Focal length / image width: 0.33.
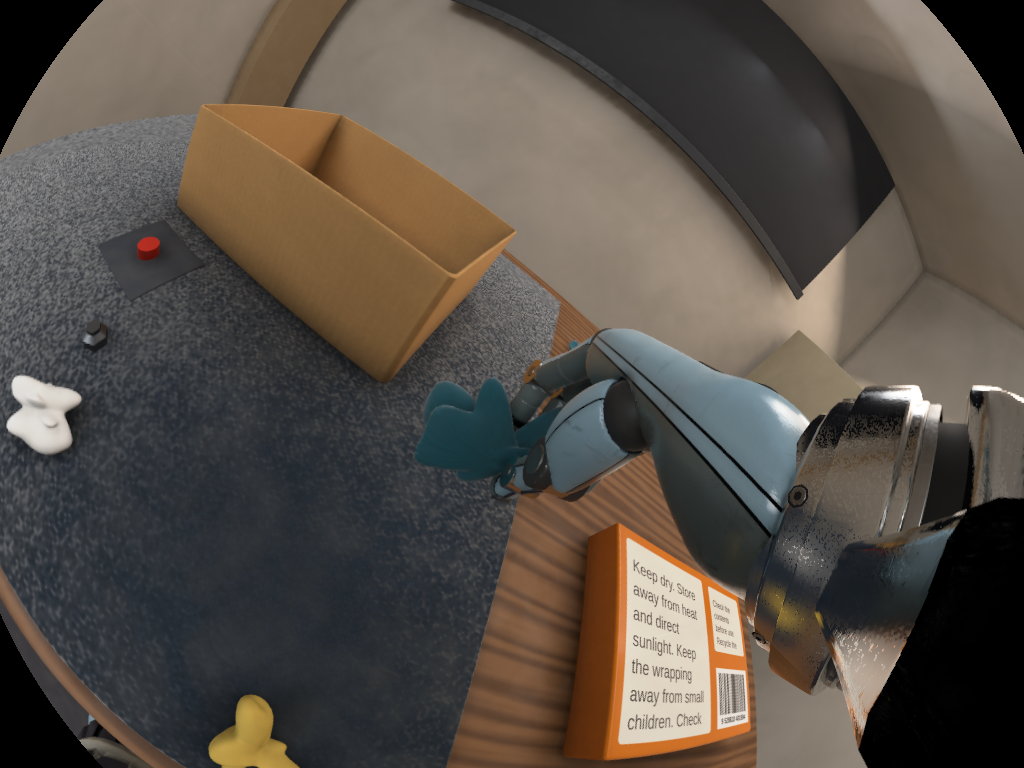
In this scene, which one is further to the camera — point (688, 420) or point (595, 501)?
point (595, 501)

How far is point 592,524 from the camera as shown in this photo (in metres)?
0.398

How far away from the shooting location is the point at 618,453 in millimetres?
106

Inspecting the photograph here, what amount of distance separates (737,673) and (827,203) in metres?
1.732

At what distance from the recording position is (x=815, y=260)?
1.028 m

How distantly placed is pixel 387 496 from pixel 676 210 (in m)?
1.481

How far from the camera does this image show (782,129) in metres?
0.784

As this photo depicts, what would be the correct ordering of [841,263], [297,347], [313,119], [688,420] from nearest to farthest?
1. [688,420]
2. [297,347]
3. [313,119]
4. [841,263]

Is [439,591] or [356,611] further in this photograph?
[439,591]

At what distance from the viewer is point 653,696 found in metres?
0.203

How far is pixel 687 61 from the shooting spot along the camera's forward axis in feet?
2.474

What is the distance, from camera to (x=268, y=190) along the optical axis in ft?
0.730

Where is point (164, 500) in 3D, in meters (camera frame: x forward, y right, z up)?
(0.126, -0.225, -0.076)

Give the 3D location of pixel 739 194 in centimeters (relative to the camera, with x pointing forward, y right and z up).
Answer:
(100.4, 92.4, 77.0)

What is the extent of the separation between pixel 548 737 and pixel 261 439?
0.342 metres

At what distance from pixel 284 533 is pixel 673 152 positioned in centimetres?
160.0

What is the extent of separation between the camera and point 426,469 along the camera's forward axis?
0.967ft

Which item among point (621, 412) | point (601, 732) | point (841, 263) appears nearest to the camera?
point (621, 412)

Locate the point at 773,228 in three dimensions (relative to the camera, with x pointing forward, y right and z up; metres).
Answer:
(1.029, 1.113, 0.662)

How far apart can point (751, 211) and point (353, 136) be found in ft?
4.680

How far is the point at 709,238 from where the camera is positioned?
121.1cm

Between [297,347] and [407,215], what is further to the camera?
[407,215]

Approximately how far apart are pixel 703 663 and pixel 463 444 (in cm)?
41.6
